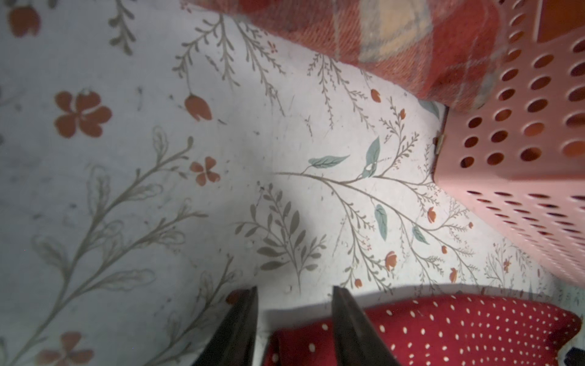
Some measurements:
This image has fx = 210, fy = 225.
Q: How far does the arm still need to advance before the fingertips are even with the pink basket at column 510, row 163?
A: Roughly 1.9 in ahead of the tips.
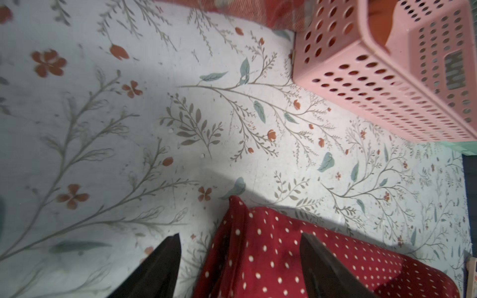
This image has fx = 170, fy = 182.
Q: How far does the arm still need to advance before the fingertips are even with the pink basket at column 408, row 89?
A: Roughly 4.6 in ahead of the tips.
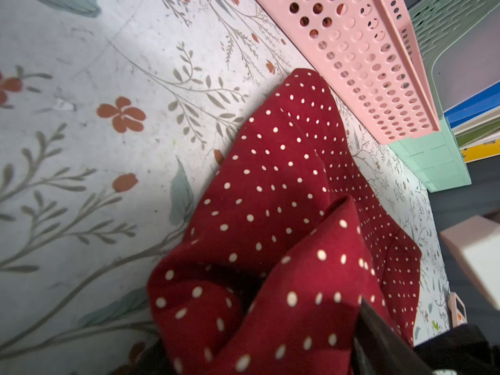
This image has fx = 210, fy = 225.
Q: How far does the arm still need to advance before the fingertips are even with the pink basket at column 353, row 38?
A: Roughly 7.2 in ahead of the tips.
